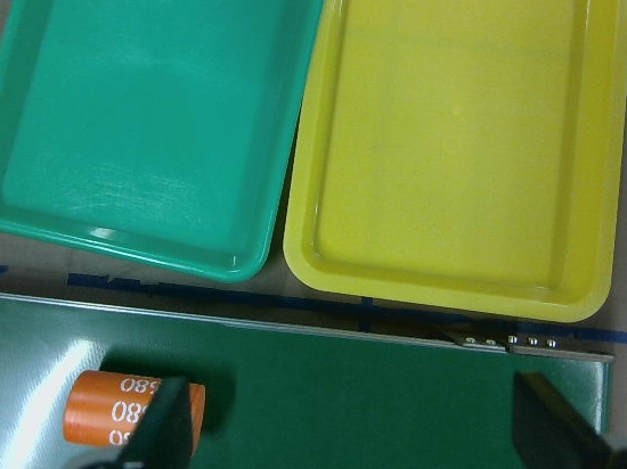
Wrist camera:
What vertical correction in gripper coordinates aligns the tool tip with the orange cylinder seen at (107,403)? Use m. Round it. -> 0.10 m down.
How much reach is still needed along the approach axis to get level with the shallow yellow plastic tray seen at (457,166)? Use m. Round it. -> ~0.30 m.
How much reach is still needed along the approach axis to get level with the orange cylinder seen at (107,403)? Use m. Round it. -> ~0.17 m.
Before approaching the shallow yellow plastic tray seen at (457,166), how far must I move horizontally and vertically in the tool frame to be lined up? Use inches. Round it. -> 4 in to the right; 2 in up.
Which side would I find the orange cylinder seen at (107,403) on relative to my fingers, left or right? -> Left.
